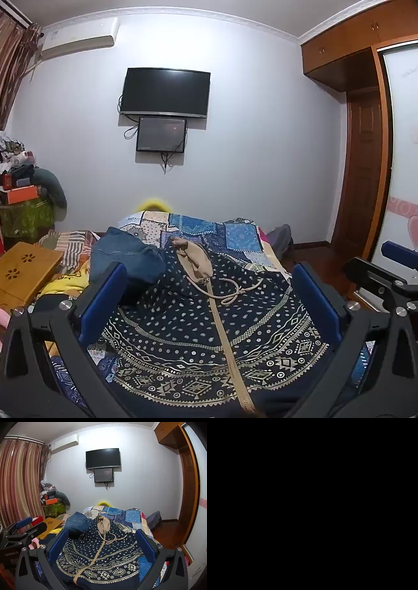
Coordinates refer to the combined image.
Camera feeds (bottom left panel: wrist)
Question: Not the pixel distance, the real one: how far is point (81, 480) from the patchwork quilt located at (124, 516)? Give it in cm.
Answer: 131.0 cm.

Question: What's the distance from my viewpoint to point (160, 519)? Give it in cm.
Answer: 138.3 cm.

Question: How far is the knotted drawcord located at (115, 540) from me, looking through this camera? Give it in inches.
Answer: 18.2 in.

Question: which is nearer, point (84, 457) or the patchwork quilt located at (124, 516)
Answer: The patchwork quilt located at (124, 516).

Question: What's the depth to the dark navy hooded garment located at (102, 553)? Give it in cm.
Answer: 36.1 cm.

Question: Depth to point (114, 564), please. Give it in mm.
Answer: 254 mm.

